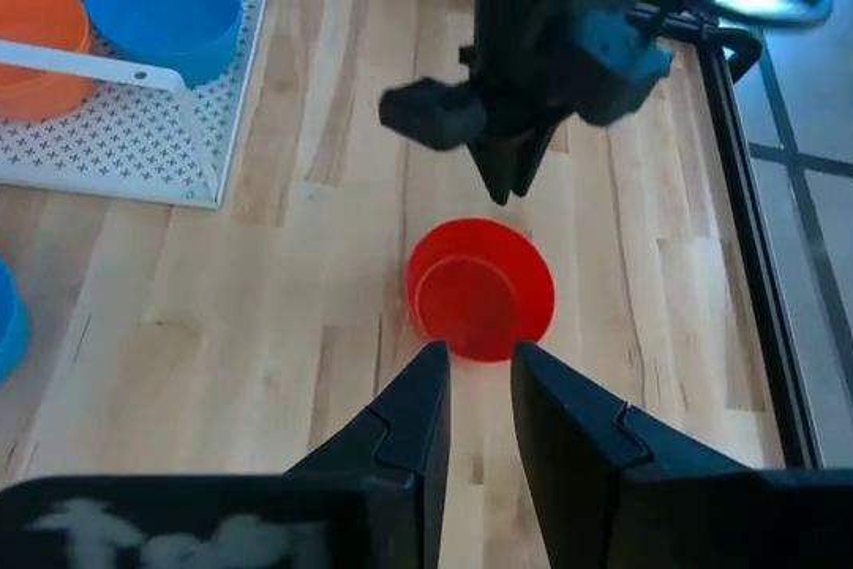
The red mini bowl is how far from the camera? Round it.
45 cm.

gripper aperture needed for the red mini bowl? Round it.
12 cm.

